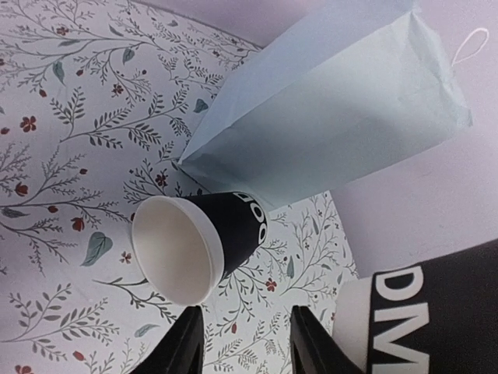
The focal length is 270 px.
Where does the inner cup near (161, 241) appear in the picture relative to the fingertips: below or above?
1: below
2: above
2
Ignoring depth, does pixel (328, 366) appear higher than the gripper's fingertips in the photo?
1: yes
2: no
2
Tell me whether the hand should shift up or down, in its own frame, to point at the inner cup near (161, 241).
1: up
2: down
2
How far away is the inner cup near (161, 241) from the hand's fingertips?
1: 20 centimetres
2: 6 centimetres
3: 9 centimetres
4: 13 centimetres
4
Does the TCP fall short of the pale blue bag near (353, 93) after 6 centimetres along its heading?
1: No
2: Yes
2
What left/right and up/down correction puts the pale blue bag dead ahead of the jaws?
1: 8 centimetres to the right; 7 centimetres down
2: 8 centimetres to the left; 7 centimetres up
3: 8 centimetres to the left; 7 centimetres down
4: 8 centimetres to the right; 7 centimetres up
4
